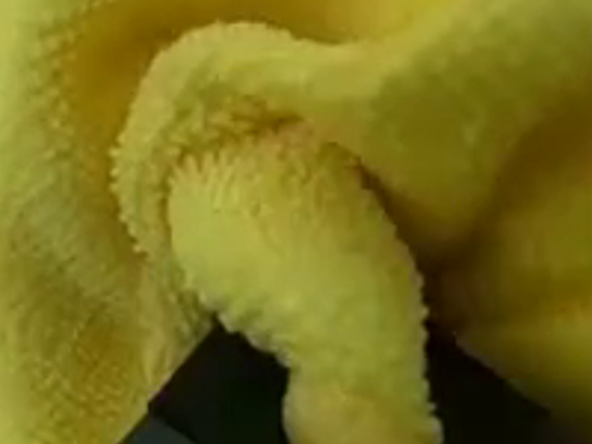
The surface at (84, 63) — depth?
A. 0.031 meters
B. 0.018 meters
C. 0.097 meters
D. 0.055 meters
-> C
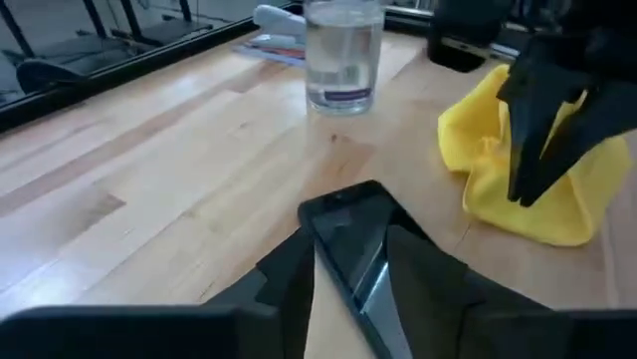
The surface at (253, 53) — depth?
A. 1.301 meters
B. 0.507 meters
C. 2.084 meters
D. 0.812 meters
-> B
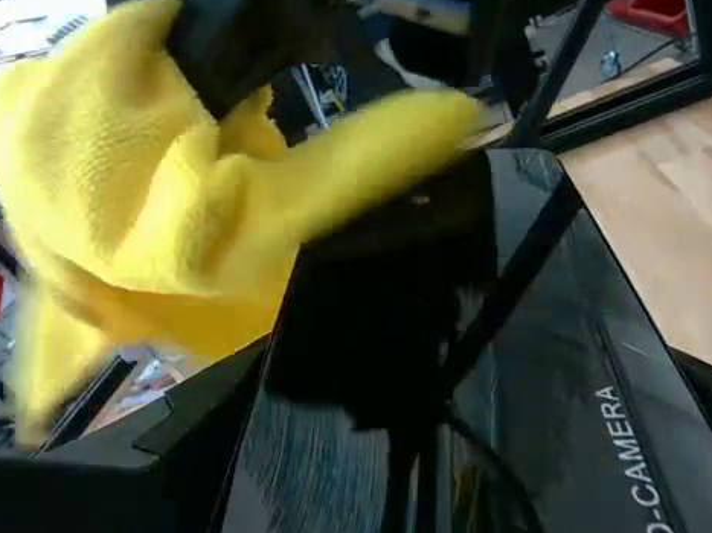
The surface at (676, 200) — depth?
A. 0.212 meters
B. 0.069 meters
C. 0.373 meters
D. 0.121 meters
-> C
